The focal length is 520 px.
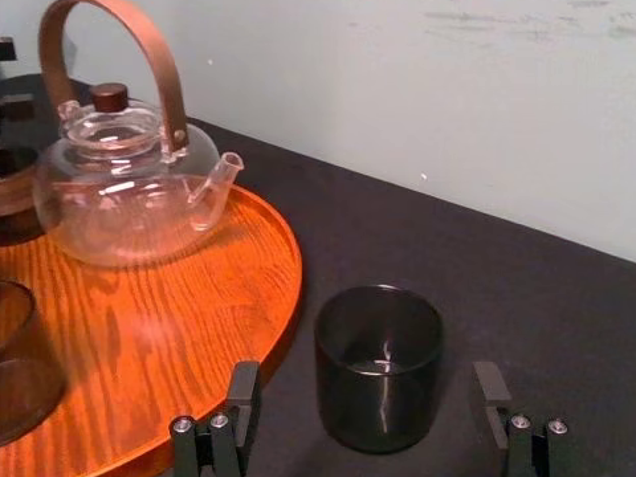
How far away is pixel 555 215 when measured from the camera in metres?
0.44

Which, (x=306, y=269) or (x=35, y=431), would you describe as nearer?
(x=35, y=431)

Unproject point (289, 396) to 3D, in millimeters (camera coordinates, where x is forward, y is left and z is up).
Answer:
(308, 16, -92)

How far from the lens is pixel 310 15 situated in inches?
19.90

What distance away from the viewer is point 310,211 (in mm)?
481

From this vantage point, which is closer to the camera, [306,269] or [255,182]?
[306,269]

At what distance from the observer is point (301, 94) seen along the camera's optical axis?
55.8 centimetres

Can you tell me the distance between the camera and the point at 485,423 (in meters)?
0.16

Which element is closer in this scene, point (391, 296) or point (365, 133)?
point (391, 296)

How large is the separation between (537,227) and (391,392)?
275mm

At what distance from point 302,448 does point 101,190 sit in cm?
22.5

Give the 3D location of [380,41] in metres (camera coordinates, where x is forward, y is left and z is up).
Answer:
(0.470, -0.058, 0.181)

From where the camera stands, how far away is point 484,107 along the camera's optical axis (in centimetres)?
43.6

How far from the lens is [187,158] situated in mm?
389

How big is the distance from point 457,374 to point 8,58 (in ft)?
1.44

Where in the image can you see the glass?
(380,365)

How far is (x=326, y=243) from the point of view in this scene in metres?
0.44

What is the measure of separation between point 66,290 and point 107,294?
0.104 feet
